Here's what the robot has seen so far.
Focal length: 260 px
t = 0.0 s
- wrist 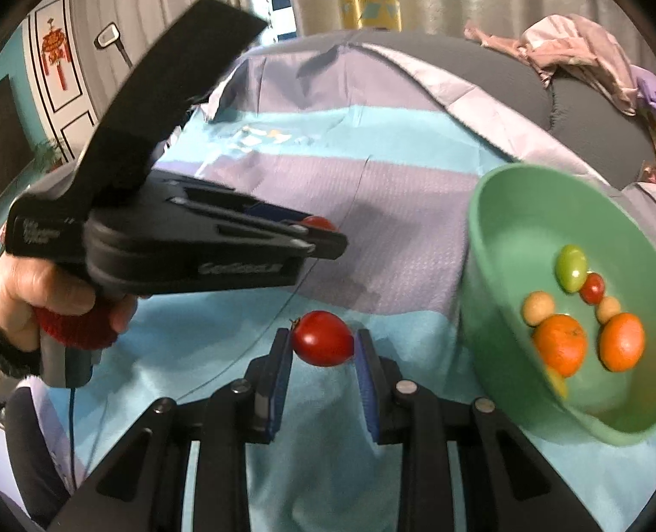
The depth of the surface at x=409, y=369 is 120 millimeters.
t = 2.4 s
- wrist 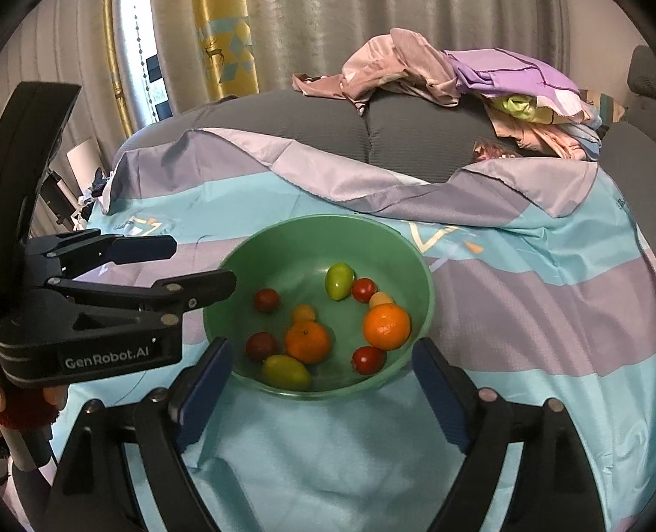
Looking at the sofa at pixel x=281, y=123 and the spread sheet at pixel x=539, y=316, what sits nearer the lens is the spread sheet.
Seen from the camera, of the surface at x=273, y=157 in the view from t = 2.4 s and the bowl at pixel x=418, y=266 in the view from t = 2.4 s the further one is the surface at x=273, y=157 in the view from t = 2.4 s.
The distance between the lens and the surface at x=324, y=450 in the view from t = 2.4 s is 180 millimeters.
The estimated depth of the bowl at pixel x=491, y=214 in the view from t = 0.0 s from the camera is 156 millimeters.
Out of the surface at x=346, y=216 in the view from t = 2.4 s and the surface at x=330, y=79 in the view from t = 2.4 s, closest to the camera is the surface at x=346, y=216 in the view from t = 2.4 s.
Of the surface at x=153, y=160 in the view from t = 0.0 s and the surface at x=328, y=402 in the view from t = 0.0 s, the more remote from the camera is the surface at x=328, y=402 in the view from t = 0.0 s.
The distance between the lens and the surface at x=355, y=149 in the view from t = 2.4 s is 509 millimeters.
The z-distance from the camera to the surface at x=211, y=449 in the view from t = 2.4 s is 174 millimeters.
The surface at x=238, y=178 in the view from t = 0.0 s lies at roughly 289 millimeters from the camera.
